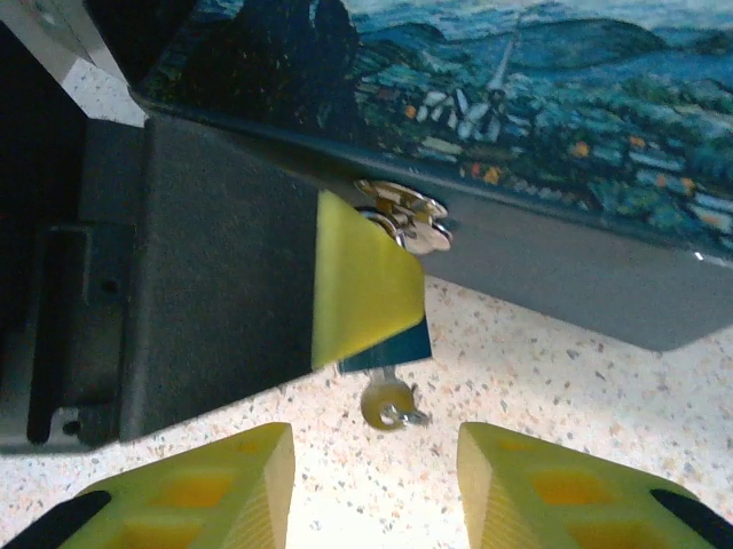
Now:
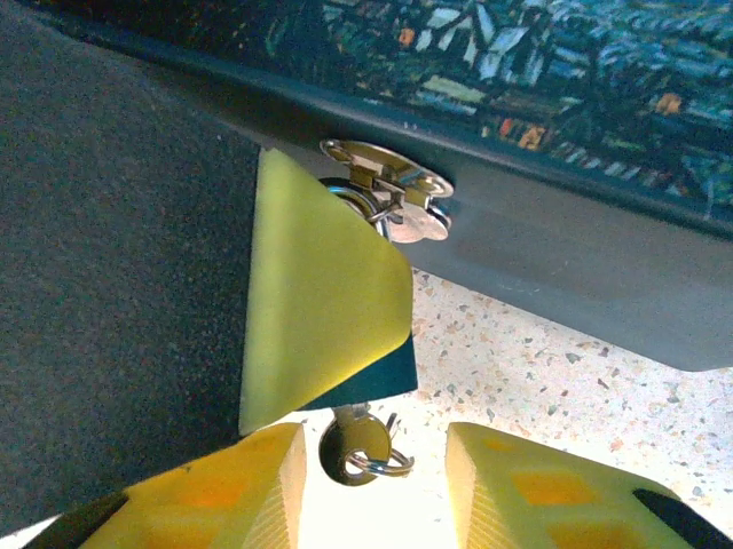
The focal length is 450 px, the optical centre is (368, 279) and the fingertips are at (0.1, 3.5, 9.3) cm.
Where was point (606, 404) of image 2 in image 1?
[604, 393]
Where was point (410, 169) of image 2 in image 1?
[418, 199]
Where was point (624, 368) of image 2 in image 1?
[618, 362]
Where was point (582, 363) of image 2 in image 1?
[581, 358]
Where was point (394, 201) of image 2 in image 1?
[409, 221]
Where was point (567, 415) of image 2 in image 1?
[570, 404]
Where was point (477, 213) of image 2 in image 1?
[466, 228]
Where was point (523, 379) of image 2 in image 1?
[531, 374]
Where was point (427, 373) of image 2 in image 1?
[448, 371]
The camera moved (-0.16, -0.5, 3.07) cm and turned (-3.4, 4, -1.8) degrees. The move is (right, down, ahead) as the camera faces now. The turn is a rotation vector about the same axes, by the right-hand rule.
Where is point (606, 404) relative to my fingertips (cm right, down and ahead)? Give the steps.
In image 1: (604, 393)
Lens distortion: small
Without the rotation = (604, 393) rotated by (3.4, -4, 1.8) degrees = (559, 368)
Disparity in x = 559 - 606 = -47 px
Pixels from centre = 559 - 368 = 191 px
Depth = (focal length · move right - pixels from centre · move ahead) / disparity = (450 · (-0.16) - 191 · 3.07) / (-47) = (-72 - 586.37) / (-47) = -658.37 / (-47) = 14.0 cm
Right of the camera = (x - centre x) · depth / focal length = (606 - 368) · 14.0 / 450 = 7.4 cm
Down from the camera = (y - centre y) · depth / focal length = (404 - 279) · 14.0 / 450 = 3.9 cm
From the fingertips = (right, down, depth) - fingertips = (7.4, 3.9, 14.0) - (0.1, 3.5, 9.3) = (7.3, 0.4, 4.7) cm
Is that point where the fingertips would close? no
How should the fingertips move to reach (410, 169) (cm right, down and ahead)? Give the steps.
In image 1: (418, 199)
Lens distortion: small
Without the rotation = (418, 199) rotated by (3.4, -4, 1.8) degrees = (390, 173)
Disparity in x = 390 - 410 = -20 px
Pixels from centre = 390 - 368 = 22 px
Depth = (focal length · move right - pixels from centre · move ahead) / disparity = (450 · (-0.16) - 22 · 3.07) / (-20) = (-72 - 67.54) / (-20) = -139.54 / (-20) = 7.0 cm
Right of the camera = (x - centre x) · depth / focal length = (410 - 368) · 7.0 / 450 = 0.7 cm
Down from the camera = (y - centre y) · depth / focal length = (169 - 279) · 7.0 / 450 = -1.7 cm
From the fingertips = (right, down, depth) - fingertips = (0.7, -1.7, 7.0) - (0.1, 3.5, 9.3) = (0.6, -5.2, -2.3) cm
Is that point where the fingertips would close? no
